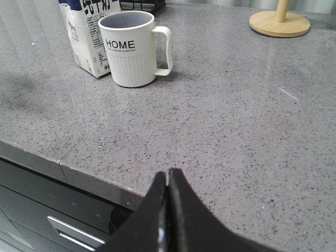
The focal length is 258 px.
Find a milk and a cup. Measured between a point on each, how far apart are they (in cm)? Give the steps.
Milk: at (84, 37), depth ≈ 39.3 cm
Cup: at (132, 50), depth ≈ 37.1 cm
Difference across the image ≈ 7.8 cm
Depth difference = 39.3 - 37.1 = 2.2 cm
Total distance = √(difference across the image² + depth difference²) = √(7.8² + 2.2²) = 8.1 cm
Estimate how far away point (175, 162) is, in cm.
29.2
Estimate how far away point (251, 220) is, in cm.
23.6
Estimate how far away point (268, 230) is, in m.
0.23
